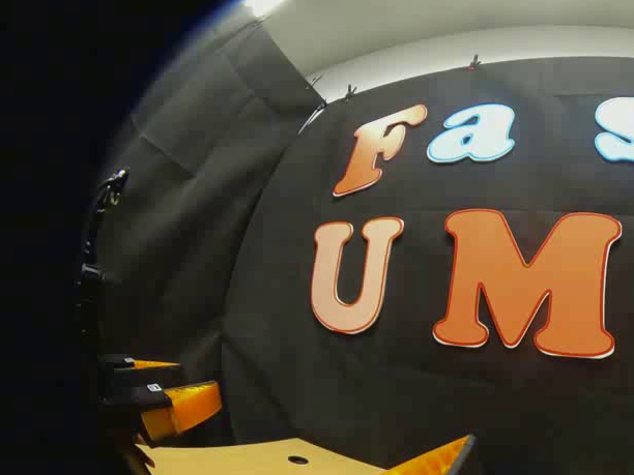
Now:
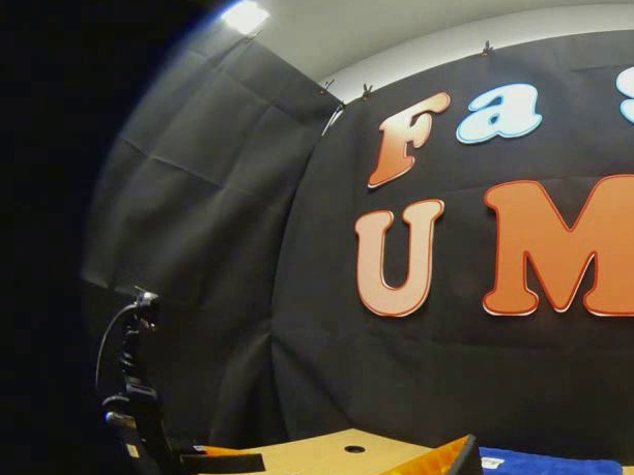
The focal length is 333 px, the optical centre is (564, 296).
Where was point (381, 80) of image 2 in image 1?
[366, 83]
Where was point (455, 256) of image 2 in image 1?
[410, 278]
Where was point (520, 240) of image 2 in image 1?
[476, 271]
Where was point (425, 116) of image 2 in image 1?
[399, 127]
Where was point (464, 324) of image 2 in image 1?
[413, 349]
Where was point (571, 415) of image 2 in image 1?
[513, 449]
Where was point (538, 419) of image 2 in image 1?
[480, 450]
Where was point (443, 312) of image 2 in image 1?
[393, 334]
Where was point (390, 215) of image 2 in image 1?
[349, 228]
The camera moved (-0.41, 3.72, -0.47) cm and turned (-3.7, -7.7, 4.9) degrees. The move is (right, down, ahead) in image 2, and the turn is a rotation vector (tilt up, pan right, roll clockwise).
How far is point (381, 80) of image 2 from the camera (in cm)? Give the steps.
Same point in image 1: (366, 83)
Lens distortion: too large to triangulate
Estimated depth ≈ 95.8 cm
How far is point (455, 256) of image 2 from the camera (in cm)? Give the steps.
Same point in image 1: (410, 278)
Lens distortion: too large to triangulate
Estimated depth ≈ 66.3 cm
